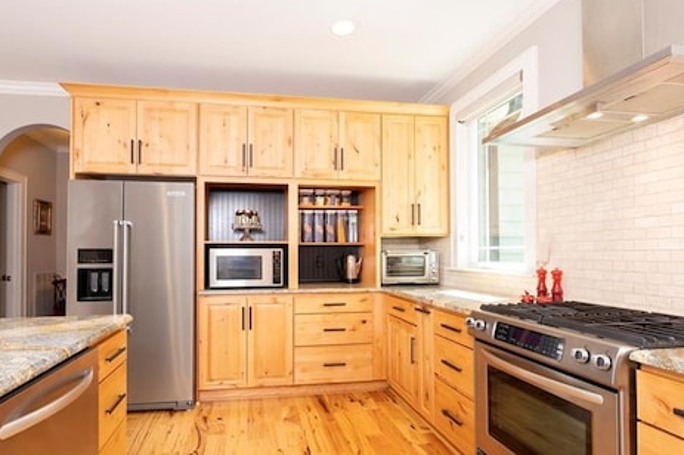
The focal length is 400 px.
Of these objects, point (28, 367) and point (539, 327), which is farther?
point (539, 327)

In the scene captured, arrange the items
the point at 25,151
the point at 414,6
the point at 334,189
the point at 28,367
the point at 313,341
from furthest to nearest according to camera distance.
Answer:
the point at 25,151, the point at 334,189, the point at 313,341, the point at 414,6, the point at 28,367

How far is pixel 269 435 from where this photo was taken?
8.12 feet

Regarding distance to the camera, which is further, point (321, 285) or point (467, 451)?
point (321, 285)

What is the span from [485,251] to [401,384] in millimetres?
1255

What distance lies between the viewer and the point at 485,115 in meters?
3.38

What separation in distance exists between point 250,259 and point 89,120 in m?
1.63

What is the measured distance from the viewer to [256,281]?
328cm

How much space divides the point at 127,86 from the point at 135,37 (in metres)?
0.59

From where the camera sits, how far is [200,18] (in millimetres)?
2548

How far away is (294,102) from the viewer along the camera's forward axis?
3.41 metres

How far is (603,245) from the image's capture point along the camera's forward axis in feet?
7.17

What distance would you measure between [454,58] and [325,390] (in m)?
2.81

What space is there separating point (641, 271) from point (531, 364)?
0.82 m

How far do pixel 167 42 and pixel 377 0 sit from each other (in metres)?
1.45

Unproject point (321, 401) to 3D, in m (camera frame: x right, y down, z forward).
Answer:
(-0.18, 1.37, 3.10)

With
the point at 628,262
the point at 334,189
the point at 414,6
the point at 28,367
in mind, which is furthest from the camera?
the point at 334,189

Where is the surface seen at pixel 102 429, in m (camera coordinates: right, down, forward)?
(-0.90, 0.76, 1.40)

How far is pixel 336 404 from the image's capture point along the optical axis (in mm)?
3041

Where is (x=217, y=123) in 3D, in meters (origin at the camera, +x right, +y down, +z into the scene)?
(-1.02, -0.83, 3.23)

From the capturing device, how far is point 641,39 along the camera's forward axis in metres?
1.81

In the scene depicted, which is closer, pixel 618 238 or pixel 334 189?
pixel 618 238

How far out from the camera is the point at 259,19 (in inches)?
102
